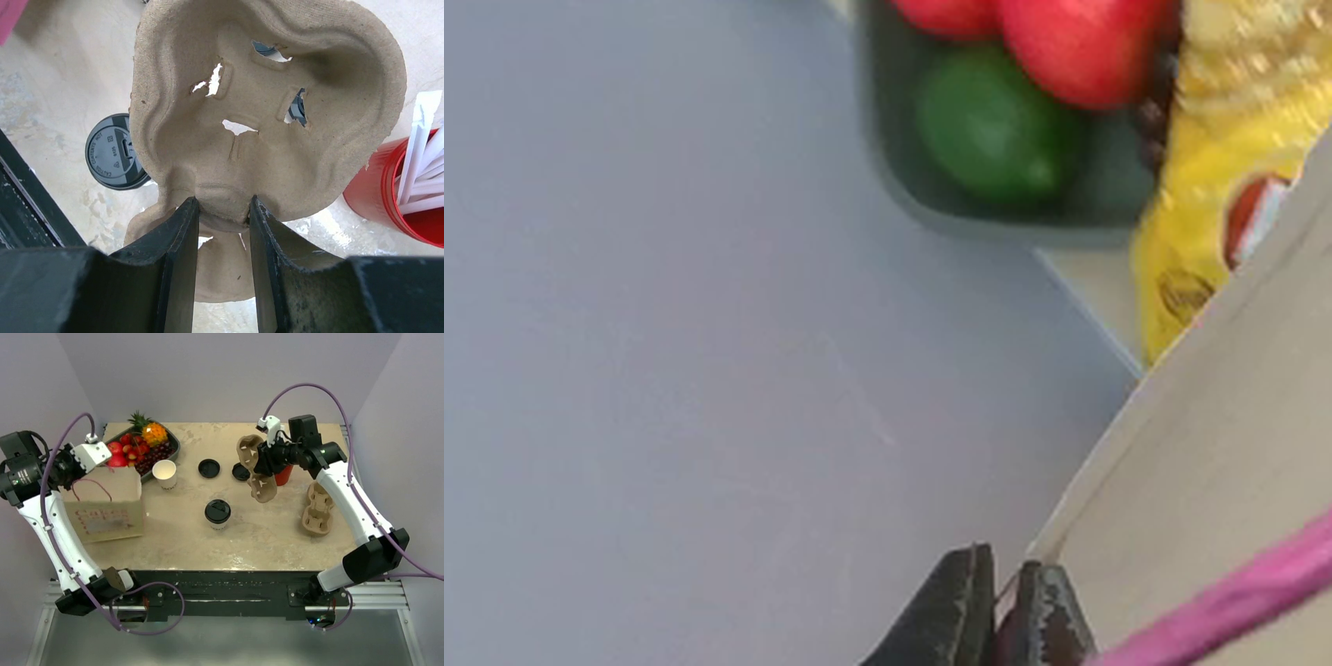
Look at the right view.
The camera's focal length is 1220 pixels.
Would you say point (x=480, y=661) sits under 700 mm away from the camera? yes
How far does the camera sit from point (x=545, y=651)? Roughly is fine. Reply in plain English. The camera sees point (x=545, y=651) at a depth of 349 mm.
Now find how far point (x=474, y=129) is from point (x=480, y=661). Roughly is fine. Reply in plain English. Measured point to point, point (x=480, y=661) and point (x=474, y=129) are 237 mm apart.
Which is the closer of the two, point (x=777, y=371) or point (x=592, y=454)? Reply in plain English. When point (x=777, y=371) and point (x=592, y=454) are compared by distance to the camera, the closer is point (x=592, y=454).
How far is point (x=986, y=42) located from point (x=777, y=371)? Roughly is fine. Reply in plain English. Going straight from point (x=986, y=42) to point (x=777, y=371) covers 168 mm.
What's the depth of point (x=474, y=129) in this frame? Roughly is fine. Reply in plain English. Point (x=474, y=129) is at a depth of 500 mm.
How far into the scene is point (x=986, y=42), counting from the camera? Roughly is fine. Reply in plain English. Judging by eye, point (x=986, y=42) is 526 mm from the camera.
